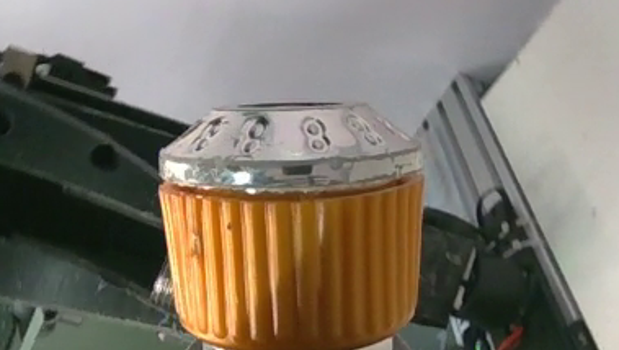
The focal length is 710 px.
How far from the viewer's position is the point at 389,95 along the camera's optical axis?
0.85 metres

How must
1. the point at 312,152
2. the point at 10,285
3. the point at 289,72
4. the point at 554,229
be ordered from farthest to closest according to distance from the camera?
the point at 289,72, the point at 554,229, the point at 10,285, the point at 312,152

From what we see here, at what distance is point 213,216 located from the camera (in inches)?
3.64

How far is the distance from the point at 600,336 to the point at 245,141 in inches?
19.37

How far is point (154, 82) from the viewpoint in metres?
0.81

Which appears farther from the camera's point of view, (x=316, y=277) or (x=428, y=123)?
(x=428, y=123)

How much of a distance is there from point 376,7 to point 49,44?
352 mm

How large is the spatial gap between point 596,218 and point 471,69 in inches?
12.38

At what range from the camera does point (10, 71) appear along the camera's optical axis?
21.9 centimetres

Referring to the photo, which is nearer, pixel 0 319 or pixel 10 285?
pixel 10 285

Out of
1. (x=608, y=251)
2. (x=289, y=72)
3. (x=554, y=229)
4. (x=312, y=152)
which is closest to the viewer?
(x=312, y=152)

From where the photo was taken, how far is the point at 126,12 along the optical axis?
2.483 ft

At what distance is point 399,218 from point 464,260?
460 millimetres

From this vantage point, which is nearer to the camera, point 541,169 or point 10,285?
point 10,285

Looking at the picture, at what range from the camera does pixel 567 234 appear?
1.908ft

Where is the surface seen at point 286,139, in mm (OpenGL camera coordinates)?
(-3, 4, -93)

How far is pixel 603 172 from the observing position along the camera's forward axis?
56.9 cm

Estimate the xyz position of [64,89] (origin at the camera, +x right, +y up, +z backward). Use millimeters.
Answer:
(-80, 28, -234)

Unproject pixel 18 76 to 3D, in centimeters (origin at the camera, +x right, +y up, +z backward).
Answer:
(-9.0, 3.0, -22.2)

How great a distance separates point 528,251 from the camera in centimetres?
60.5

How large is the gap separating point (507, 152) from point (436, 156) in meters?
0.12

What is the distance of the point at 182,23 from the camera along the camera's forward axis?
0.77m

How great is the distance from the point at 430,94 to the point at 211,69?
10.12 inches
